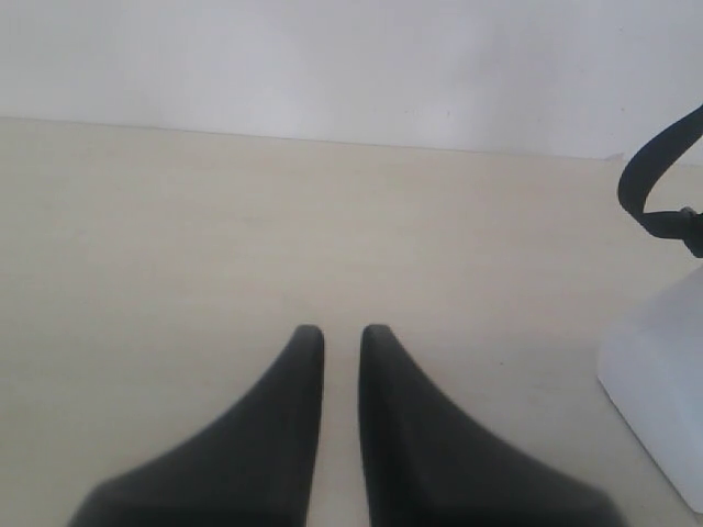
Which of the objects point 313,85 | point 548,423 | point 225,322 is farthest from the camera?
point 313,85

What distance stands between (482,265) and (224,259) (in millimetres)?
230

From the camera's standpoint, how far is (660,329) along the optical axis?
327 mm

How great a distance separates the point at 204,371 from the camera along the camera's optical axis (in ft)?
1.192

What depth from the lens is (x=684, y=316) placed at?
320mm

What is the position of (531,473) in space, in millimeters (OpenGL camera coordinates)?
(21, -27, -63)

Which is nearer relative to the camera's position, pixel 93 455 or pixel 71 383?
pixel 93 455

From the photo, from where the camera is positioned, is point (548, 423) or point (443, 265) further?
point (443, 265)

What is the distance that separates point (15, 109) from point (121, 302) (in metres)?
0.420

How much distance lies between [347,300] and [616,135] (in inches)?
17.99

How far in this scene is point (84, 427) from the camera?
32.3 cm

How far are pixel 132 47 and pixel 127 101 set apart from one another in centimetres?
6.9

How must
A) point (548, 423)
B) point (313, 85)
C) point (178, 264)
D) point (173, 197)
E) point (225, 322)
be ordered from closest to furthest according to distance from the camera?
point (548, 423) < point (225, 322) < point (178, 264) < point (173, 197) < point (313, 85)

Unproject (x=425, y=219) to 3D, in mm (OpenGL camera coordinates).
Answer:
(78, 20, -551)

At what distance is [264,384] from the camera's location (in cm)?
8.6

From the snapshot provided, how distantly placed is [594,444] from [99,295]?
0.363m

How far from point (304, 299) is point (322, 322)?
0.030 metres

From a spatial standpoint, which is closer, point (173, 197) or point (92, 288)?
point (92, 288)

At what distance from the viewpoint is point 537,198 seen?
0.606m

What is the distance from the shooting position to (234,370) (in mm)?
366

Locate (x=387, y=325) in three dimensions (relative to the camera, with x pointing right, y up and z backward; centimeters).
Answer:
(2.9, -6.6, -41.0)

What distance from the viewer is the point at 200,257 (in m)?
0.472

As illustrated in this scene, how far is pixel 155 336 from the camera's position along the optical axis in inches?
15.32
